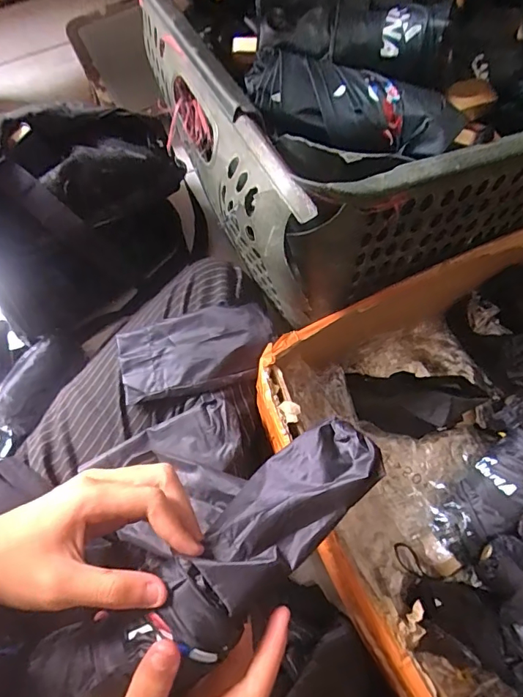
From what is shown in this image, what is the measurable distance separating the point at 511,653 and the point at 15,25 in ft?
4.049

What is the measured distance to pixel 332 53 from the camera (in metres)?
0.336

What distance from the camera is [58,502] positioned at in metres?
0.266

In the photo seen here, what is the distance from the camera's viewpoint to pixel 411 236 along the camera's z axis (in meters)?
0.411

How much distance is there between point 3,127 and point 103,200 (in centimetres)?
12.0

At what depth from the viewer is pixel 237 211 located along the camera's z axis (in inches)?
14.09

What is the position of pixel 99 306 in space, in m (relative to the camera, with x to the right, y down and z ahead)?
(-0.216, -0.056, 0.619)

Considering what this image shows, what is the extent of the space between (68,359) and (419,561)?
0.459 meters

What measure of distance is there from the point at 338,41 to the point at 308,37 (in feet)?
0.072

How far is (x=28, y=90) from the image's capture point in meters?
0.862

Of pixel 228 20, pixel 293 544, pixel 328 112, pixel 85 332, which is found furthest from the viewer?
pixel 85 332

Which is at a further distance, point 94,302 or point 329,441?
point 94,302

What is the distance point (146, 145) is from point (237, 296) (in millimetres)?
219

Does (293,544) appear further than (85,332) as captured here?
No

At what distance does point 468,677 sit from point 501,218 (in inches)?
17.79

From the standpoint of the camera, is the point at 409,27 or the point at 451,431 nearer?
the point at 409,27

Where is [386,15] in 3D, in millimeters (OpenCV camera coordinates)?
(89, -238, 331)

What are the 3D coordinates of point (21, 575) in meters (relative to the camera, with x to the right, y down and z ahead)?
(-0.130, 0.123, 0.250)

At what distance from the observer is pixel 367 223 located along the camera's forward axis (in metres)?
0.373

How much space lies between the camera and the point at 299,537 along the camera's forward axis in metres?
0.296

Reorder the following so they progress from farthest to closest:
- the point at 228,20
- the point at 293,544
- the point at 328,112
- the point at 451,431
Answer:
the point at 451,431
the point at 228,20
the point at 328,112
the point at 293,544

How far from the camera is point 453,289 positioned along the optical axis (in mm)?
529

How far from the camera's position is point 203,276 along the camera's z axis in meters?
0.519
